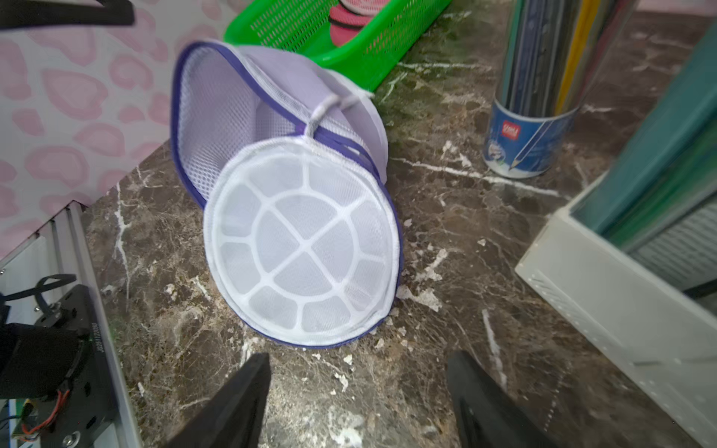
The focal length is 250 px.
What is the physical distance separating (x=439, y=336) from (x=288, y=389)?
0.456 feet

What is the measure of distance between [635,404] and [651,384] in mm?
16

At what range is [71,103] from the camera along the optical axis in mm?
410

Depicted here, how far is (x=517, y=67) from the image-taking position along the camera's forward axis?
180 millimetres

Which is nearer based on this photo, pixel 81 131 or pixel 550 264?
pixel 550 264

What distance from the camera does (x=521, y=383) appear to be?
18.1cm

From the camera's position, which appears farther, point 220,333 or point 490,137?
point 220,333

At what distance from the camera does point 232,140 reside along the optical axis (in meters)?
0.222

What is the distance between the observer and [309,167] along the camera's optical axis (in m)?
0.191

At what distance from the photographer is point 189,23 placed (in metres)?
0.463

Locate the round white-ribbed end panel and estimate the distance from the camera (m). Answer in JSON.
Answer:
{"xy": [301, 240], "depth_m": 0.220}

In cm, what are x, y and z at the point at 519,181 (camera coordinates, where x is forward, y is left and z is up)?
(25.2, -16.4, 4.1)

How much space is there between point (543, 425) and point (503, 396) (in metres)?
0.152

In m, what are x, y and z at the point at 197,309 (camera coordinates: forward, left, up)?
(0.285, 0.180, -0.090)

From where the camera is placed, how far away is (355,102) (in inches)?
9.90

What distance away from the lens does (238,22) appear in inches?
15.37

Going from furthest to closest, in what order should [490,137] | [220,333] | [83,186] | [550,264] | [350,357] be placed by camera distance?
[83,186], [220,333], [490,137], [350,357], [550,264]

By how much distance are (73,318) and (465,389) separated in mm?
459
